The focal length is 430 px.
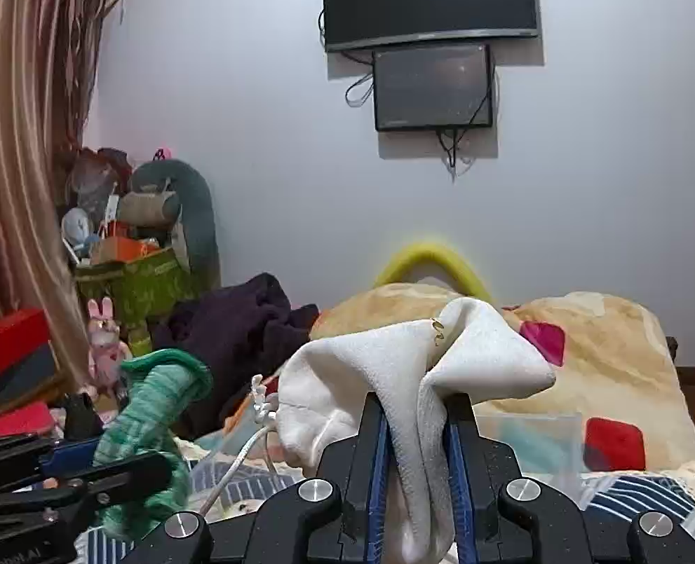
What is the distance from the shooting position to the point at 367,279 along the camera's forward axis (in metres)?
1.650

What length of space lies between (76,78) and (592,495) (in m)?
2.364

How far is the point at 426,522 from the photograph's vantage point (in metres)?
0.097

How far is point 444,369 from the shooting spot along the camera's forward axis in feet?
0.378

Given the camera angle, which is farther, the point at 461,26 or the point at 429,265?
the point at 429,265

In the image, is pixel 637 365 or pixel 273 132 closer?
pixel 637 365

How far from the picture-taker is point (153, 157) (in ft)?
6.001

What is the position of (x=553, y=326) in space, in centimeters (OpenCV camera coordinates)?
(35.5, 7.5, 68.7)

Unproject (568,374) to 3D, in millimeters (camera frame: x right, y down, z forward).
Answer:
(343, 145, 606)

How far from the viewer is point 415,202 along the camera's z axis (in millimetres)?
1496

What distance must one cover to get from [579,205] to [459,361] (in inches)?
55.68

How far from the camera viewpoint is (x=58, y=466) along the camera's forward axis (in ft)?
0.534

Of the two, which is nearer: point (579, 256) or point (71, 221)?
point (579, 256)

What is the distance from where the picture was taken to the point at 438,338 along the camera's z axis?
0.412ft

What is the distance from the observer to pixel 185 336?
0.908m

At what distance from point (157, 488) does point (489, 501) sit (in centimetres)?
15.4

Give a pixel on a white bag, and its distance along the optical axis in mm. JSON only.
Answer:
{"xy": [426, 392], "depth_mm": 113}

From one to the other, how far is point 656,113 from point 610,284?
0.633 metres
